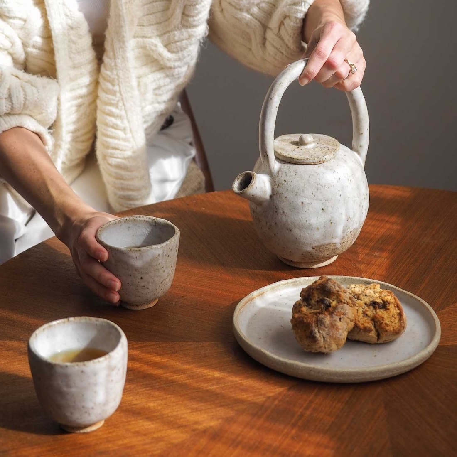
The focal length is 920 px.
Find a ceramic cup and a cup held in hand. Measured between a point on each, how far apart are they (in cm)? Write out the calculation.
Ceramic cup: pixel (78, 379), depth: about 74.3 cm
Cup held in hand: pixel (140, 257), depth: about 90.3 cm
Gap across the image: about 9.9 cm
Depth gap = 90.3 - 74.3 = 16.0 cm
Straight-line distance = sqrt(gap across the image^2 + depth gap^2) = sqrt(9.9^2 + 16.0^2) = 18.8 cm
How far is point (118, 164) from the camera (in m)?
1.291
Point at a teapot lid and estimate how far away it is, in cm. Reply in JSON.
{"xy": [305, 148], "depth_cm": 100.0}
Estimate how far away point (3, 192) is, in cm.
125.0
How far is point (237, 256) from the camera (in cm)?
105.4
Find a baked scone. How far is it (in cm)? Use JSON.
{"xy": [323, 316], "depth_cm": 83.9}
